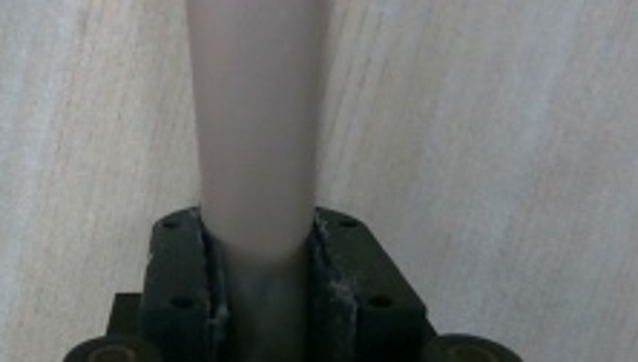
Is distance camera to the pale utensil handle near <254, 56> smaller than 12 cm? Format: JSON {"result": true}
Give me the range from the camera to pixel <530, 113>. (Unit: cm) Format: JSON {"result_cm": 11.7}
hey which is further back, pixel <314, 294> or pixel <386, 70>
Format: JSON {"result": "pixel <386, 70>"}
I'd like the distance from the camera to pixel <535, 87>. (Unit: cm) Format: JSON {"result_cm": 11.7}
I'm wondering how far the pale utensil handle near <254, 56> is from pixel <268, 231>. (Unit: cm) Format: JSON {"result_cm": 2.4}
